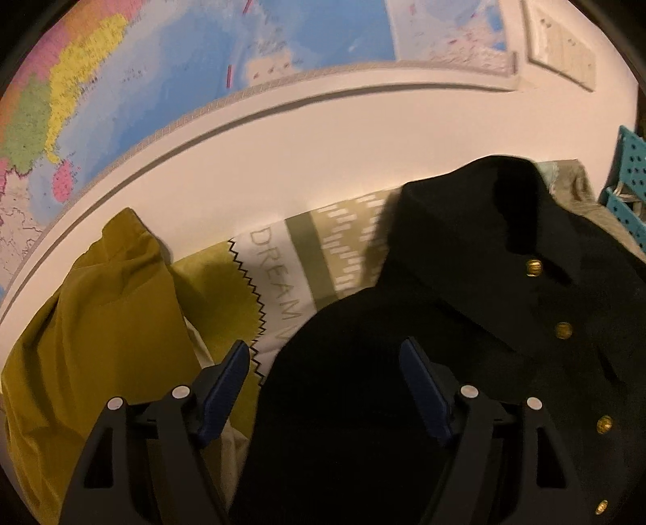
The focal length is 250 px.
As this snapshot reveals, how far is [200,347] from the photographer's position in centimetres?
14.8

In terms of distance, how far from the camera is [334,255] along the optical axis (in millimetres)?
208

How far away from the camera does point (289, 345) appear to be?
16.0cm

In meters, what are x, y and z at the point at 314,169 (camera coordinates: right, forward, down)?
(-0.008, 0.180, -0.081)

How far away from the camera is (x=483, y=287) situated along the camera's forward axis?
0.140 m

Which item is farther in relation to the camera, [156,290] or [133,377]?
[156,290]

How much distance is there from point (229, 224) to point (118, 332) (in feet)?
0.403

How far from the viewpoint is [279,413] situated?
5.08 inches

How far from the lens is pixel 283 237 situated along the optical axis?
7.77 inches

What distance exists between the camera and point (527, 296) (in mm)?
130

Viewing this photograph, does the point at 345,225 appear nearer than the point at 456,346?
No

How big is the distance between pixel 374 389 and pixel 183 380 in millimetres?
105

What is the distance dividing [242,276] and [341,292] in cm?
8.8

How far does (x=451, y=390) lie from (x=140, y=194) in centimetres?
23.2

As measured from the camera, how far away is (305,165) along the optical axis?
0.176 metres

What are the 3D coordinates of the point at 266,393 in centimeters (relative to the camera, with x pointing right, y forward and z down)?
(-3.6, 14.1, 7.6)

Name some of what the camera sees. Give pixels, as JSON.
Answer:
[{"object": "mustard garment", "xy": [101, 323]}, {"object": "map", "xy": [161, 72]}]

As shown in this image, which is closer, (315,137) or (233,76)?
(233,76)
